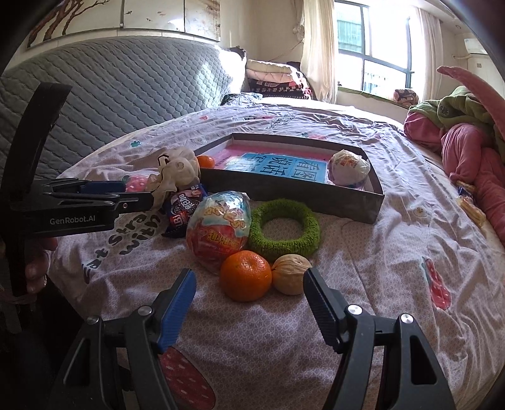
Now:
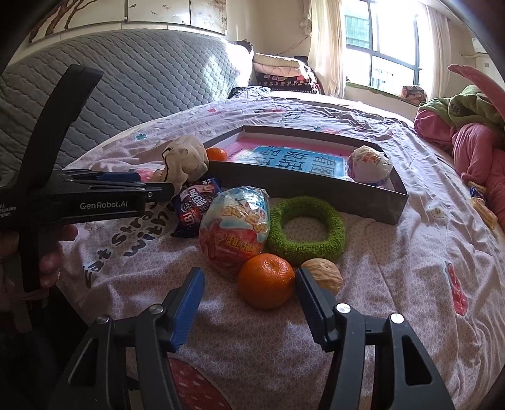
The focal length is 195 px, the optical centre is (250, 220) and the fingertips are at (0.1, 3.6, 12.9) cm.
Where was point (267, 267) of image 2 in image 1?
[245, 264]
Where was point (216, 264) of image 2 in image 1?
[200, 259]
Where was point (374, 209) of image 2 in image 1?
[351, 209]
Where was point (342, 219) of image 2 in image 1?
[318, 219]
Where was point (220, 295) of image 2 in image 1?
[203, 287]
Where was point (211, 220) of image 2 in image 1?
[195, 220]
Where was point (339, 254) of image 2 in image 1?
[313, 250]
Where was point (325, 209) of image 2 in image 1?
[301, 210]
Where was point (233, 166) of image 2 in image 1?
[220, 173]
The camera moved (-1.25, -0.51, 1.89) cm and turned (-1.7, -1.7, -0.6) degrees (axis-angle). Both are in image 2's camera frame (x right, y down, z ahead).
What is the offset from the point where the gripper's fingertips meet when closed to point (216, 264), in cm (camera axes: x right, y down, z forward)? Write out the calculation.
Match in image 1: (200, 259)
Lens distortion: small
With the camera's turn undone = (200, 259) rotated by (1.7, 1.7, 0.6) degrees = (206, 252)
Shift in y = 252 - 264 = -12 px
Pixels from centre = 252 - 220 = 32 px
Depth = (focal length × move down - pixels from centre × move ahead) / shift = (195 × (-0.51) - 32 × 1.89) / (-12) = (-99.45 - 60.48) / (-12) = -159.93 / (-12) = 13.3 cm
Right of the camera = (x - centre x) × depth / focal length = (216 - 250) × 13.3 / 195 = -2.3 cm
Down from the camera = (y - centre y) × depth / focal length = (264 - 220) × 13.3 / 195 = 3.0 cm
Offset = (right, down, depth) - fingertips = (-2.3, 3.0, 13.3) - (0.1, 3.6, 12.9) = (-2.4, -0.6, 0.4) cm
Between the fingers? maybe
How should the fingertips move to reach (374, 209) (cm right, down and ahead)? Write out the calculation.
Match in image 1: (351, 209)
Lens distortion: too large to triangulate
Depth ≈ 17.8 cm
Right of the camera ≈ 13.3 cm
Down from the camera ≈ -1.3 cm
Offset = (right, down, depth) - fingertips = (13.3, -1.3, 17.8) - (0.1, 3.6, 12.9) = (13.2, -4.9, 4.9) cm
Between the fingers? no
